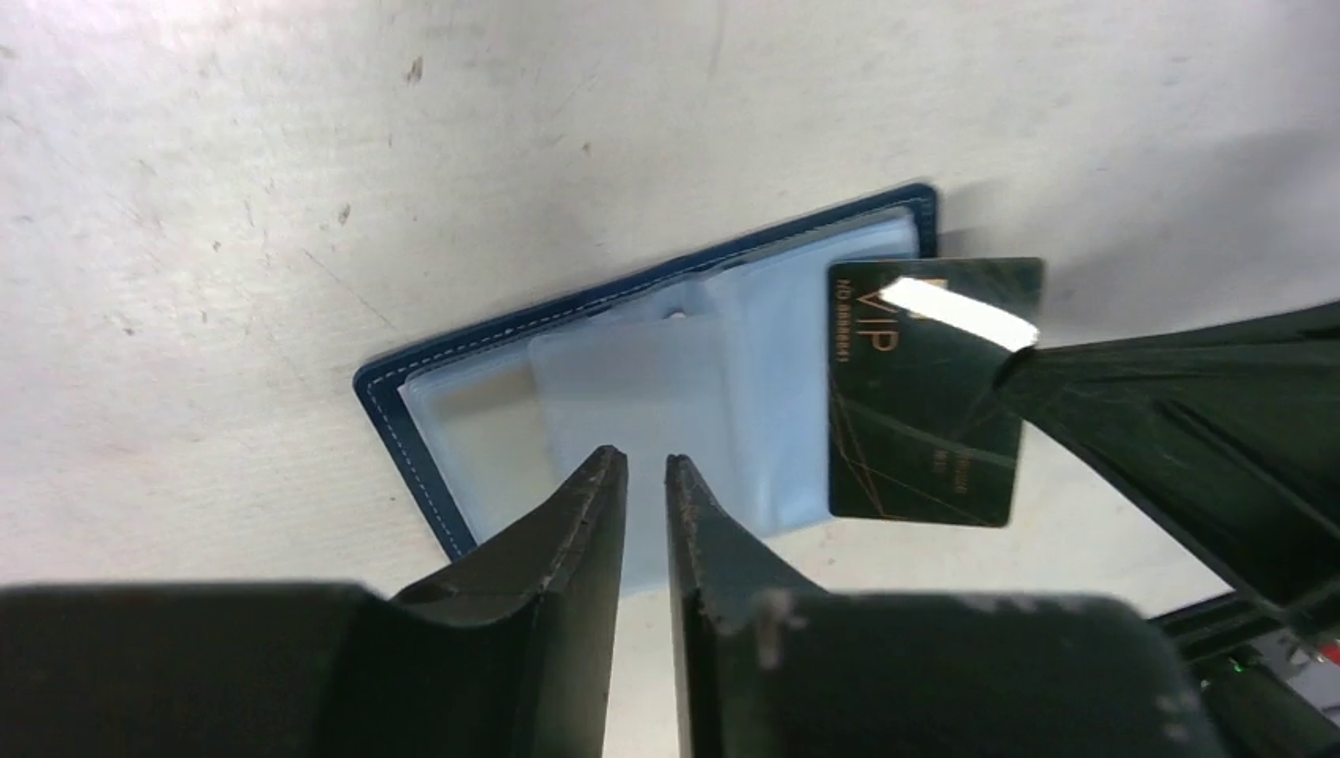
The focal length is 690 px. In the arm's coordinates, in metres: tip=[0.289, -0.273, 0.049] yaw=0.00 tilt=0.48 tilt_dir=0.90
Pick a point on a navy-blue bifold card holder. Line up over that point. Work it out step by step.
Navy-blue bifold card holder: at (662, 363)
Going straight down, the gripper lands at: (602, 380)
Offset right in the picture ≈ 0.017 m
Offset up in the picture ≈ 0.002 m
Picture right, in the arm's axes = (cos(yaw), sin(yaw)) = (cos(0.00), sin(0.00)) = (1.000, 0.000)
Picture up, in the arm's axes = (-sin(yaw), cos(yaw)) = (0.000, 1.000)
Move = offset right × picture right + offset up × picture up = 0.017 × (1.000, 0.000) + 0.002 × (0.000, 1.000) = (0.017, 0.002) m
Target = tip + move = (0.289, -0.273) + (0.017, 0.002) = (0.306, -0.271) m
Length of the move = √(0.017² + 0.002²) = 0.017 m
Lined up to begin with (within 0.02 m)? 0.017 < 0.02, so yes
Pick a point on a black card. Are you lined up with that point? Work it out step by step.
Black card: at (923, 433)
Going straight down, the gripper lands at: (602, 380)
Offset right in the picture ≈ 0.090 m
Offset up in the picture ≈ -0.021 m
Picture right, in the arm's axes = (cos(yaw), sin(yaw)) = (cos(0.00), sin(0.00)) = (1.000, 0.000)
Picture up, in the arm's axes = (-sin(yaw), cos(yaw)) = (0.000, 1.000)
Move = offset right × picture right + offset up × picture up = 0.090 × (1.000, 0.000) + (-0.021) × (0.000, 1.000) = (0.090, -0.021) m
Target = tip + move = (0.289, -0.273) + (0.090, -0.021) = (0.379, -0.294) m
Length of the move = √(0.090² + (-0.021)²) = 0.092 m
Lined up (within 0.02 m)? 0.092 ≥ 0.02, so no
